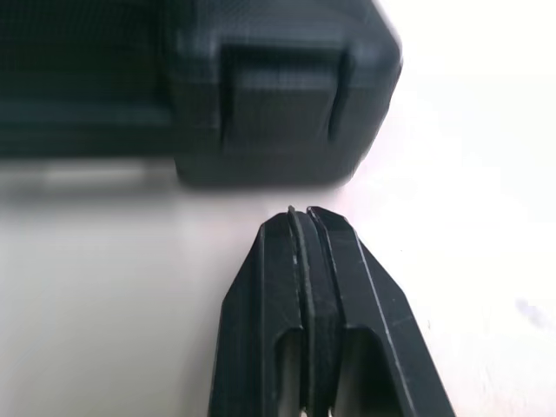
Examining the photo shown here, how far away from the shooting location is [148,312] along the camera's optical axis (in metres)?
0.093

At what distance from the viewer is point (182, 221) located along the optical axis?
0.110 m

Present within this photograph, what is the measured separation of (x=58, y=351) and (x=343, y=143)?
0.094 m

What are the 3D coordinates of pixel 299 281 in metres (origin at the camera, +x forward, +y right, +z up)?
(0.062, 0.004, -0.013)

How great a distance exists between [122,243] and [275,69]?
6.9cm

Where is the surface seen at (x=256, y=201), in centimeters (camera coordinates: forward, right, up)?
(11.8, -0.7, 0.3)

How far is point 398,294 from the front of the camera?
63 millimetres

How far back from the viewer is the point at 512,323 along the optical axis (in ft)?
0.351

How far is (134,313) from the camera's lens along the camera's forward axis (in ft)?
0.304

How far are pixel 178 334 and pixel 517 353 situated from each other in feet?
0.331

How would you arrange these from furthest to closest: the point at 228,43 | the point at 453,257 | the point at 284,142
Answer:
the point at 453,257 > the point at 284,142 > the point at 228,43

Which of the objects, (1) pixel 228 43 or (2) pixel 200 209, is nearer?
(1) pixel 228 43

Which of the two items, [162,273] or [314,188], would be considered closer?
[162,273]

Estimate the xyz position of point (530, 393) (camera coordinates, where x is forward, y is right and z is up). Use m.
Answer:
(0.094, 0.072, -0.052)

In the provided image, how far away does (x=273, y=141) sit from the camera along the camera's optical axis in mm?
91

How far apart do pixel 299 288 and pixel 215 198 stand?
6.4 centimetres

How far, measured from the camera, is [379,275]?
0.213ft

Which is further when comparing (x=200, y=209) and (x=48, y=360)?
(x=200, y=209)

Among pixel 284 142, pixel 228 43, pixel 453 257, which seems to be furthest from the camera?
pixel 453 257

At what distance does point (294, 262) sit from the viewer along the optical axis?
0.065m

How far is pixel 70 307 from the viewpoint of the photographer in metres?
0.092

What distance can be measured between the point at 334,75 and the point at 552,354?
0.351ft
